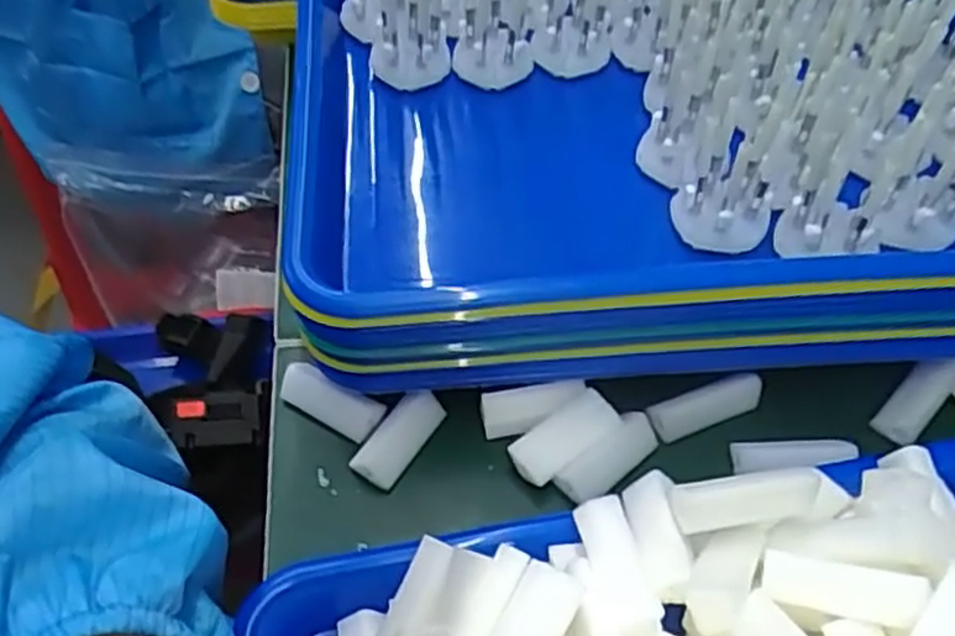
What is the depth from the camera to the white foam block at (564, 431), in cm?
34.2
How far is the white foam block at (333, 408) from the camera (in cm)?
36.5
